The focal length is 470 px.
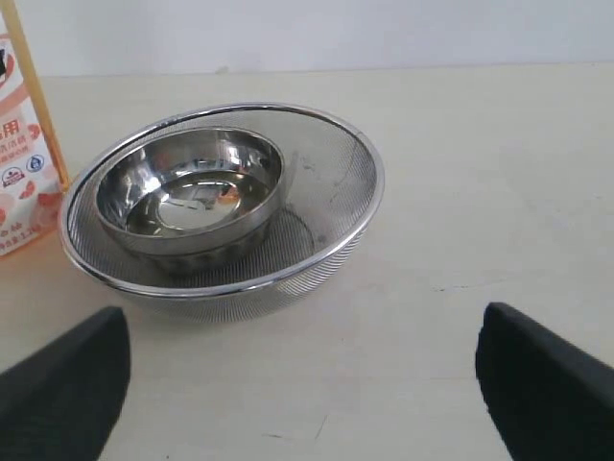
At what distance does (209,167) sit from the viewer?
0.40 meters

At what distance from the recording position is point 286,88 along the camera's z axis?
634mm

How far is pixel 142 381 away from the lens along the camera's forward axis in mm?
297

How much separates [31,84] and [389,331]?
29.6 cm

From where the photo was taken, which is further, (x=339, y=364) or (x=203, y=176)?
(x=203, y=176)

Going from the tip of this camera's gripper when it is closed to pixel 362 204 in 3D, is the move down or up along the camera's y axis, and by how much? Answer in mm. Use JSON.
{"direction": "up", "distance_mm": 36}

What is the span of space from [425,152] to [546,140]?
0.12 m

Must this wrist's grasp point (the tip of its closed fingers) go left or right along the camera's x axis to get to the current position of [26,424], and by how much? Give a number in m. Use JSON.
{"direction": "left", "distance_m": 0.045}

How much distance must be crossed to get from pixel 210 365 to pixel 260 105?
0.22 m

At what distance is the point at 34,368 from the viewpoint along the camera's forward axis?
0.09 m

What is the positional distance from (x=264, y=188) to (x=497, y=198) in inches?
8.07

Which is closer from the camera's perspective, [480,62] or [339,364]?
[339,364]

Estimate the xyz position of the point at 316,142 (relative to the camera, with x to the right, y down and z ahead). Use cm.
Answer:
(0.9, -5.7, 40.2)

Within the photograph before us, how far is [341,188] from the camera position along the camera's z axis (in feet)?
1.24

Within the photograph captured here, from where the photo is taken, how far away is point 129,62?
0.70m

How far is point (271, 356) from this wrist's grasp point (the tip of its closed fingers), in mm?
195

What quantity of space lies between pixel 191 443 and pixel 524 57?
1.992 ft

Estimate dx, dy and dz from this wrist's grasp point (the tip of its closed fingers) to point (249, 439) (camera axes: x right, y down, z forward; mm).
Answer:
(-30, 95, 144)

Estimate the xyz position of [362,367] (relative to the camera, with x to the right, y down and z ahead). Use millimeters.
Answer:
(35, 97, 293)

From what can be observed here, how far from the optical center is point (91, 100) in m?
0.64

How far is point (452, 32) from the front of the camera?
0.62 m

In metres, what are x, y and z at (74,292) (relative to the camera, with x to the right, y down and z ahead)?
(-0.175, 0.062, 0.361)

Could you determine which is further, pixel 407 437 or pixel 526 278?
pixel 526 278

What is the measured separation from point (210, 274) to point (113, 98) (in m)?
0.41

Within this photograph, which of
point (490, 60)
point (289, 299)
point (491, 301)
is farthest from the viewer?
point (490, 60)

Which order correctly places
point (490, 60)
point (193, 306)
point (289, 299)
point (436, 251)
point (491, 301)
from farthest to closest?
point (490, 60)
point (436, 251)
point (491, 301)
point (289, 299)
point (193, 306)

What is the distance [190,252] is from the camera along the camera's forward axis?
307 millimetres
